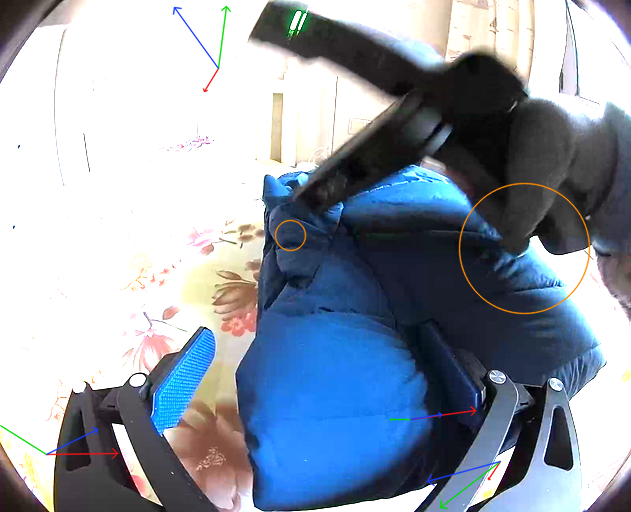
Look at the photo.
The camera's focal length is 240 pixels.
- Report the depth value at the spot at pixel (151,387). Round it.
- It's about 6 cm away.
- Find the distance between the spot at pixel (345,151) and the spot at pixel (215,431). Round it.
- Just about 17 cm.
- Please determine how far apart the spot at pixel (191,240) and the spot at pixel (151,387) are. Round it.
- That's roughly 25 cm.
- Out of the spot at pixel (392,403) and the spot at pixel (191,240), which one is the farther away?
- The spot at pixel (191,240), it's more distant.
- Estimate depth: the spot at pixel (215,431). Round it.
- 12 cm from the camera.
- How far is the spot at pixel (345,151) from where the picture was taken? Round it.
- Approximately 9 cm.
